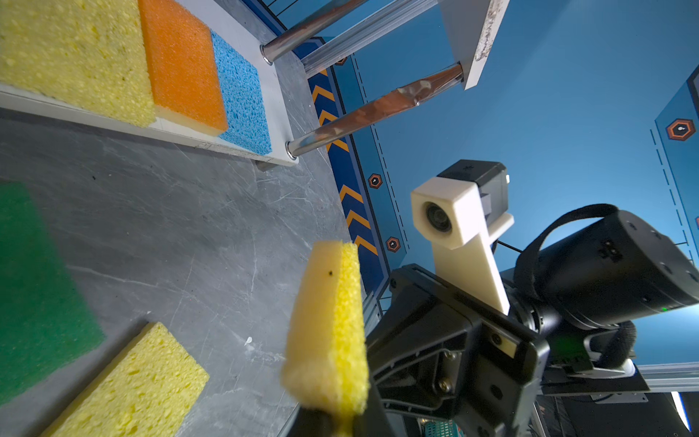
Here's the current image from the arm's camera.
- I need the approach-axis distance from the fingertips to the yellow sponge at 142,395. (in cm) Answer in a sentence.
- Ignoring sideways offset, the yellow sponge at 142,395 is ahead of the fingertips along the gripper's pointing direction by 5.3 cm.
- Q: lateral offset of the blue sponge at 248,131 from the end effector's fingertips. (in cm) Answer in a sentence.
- The sideways correction needed to align the end effector with the blue sponge at 248,131 is 10.6 cm left.
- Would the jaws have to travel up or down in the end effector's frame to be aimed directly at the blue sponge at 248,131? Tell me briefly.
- It's up in the gripper's frame.
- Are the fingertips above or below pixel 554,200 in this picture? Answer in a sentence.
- In the picture, the fingertips are below pixel 554,200.
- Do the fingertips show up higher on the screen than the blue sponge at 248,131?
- No.
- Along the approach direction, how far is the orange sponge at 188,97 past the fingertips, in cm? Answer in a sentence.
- Looking down the gripper's axis, the fingertips are behind the orange sponge at 188,97 by 18.1 cm.
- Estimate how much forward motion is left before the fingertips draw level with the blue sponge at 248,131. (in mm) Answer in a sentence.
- The along-axis distance from the fingertips to the blue sponge at 248,131 works out to 245 mm.
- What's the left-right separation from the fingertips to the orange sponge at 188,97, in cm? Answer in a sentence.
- The arm's lateral step to align the jaws with the orange sponge at 188,97 is 13.4 cm left.
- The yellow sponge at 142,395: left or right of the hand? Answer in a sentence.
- From the hand's current position, the yellow sponge at 142,395 is to the left.
